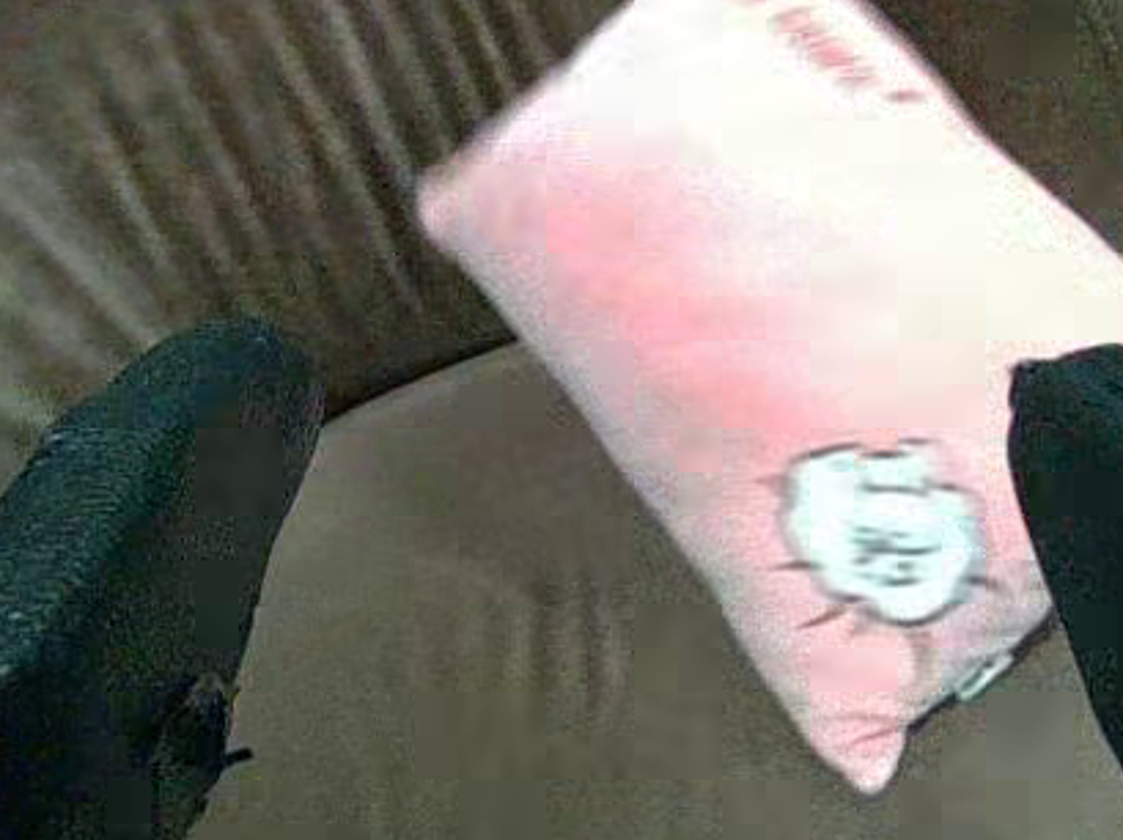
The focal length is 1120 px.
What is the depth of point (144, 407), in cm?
7.7
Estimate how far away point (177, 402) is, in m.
0.078
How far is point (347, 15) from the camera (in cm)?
64.3
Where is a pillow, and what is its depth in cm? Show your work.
Pixel: (819, 270)
Opposite edges: (631, 482), (1020, 168)
Size in the image = √((1020 − 631)² + (482 − 168)²) = 500 px
Actual size ≈ 24.8 cm
Distance from the camera = focal length × actual size ÷ size in the image = 1120 × 24.8 ÷ 500 = 55.6 cm
